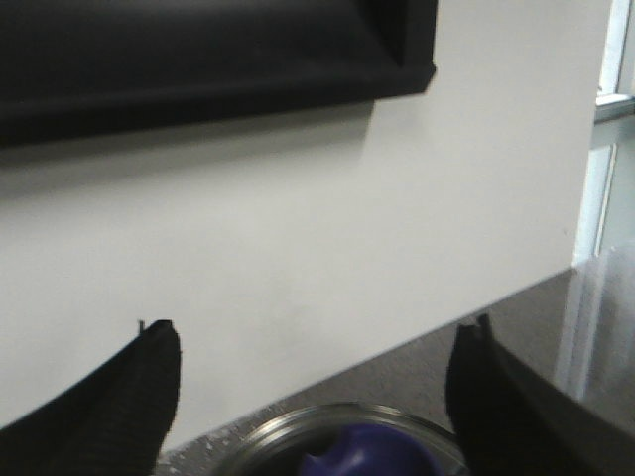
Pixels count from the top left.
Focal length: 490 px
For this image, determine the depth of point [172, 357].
105 mm from the camera.
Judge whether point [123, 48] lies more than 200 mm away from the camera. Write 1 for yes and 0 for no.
1
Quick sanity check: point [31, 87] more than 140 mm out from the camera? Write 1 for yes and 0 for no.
1
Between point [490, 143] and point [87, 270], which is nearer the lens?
Point [87, 270] is the nearer one.
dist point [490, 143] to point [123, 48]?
~407 mm
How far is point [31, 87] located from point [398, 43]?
I get 263 mm.
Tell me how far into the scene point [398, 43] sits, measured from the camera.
394 mm or so.
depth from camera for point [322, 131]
I'd say 447 mm.
